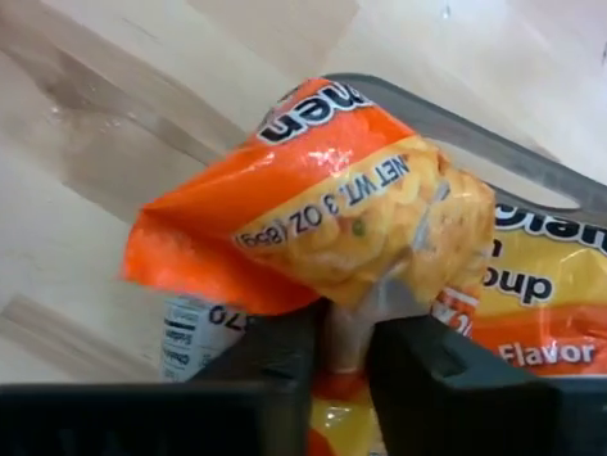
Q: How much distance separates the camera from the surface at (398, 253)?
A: 7.4 cm
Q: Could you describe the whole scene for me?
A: Dark gripper jaws reach in from the bottom and hold a shiny orange and yellow ramen packet. Below it are more packaging, including an orange and yellow packet on the right, and part of a grey object with an opening in it. Everything is over a pale wooden surface with browner patches.
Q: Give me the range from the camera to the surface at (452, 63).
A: 18.6 cm
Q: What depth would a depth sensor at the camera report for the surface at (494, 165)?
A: 19.2 cm
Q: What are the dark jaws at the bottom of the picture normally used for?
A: Gripping and picking things up
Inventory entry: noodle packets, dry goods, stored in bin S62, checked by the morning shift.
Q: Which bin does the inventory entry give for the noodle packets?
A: Bin S62
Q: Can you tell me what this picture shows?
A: A dark gripper is holding a crinkled orange ramen packet above a wooden surface with other food packets on it.
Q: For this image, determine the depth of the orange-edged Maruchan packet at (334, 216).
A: 7.1 cm
